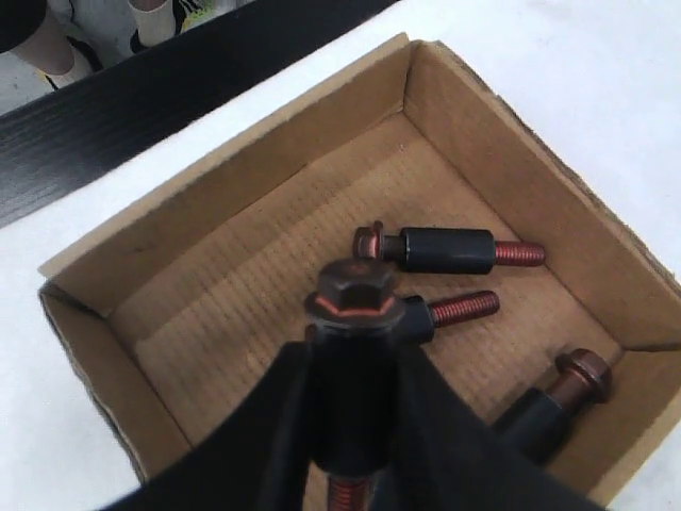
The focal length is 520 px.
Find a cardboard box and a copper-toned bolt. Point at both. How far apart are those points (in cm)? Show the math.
Cardboard box: pixel (173, 303), depth ≈ 19.7 cm
Copper-toned bolt: pixel (421, 249), depth ≈ 19.7 cm
Gap across the image ≈ 9.5 cm
Depth gap = 19.7 - 19.7 = 0.0 cm
Straight-line distance = √(gap across the image² + depth gap²) = √(9.5² + 0.0²) = 9.5 cm
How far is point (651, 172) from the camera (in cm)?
23.7
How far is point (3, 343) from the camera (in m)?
0.187
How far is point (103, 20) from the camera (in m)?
1.072
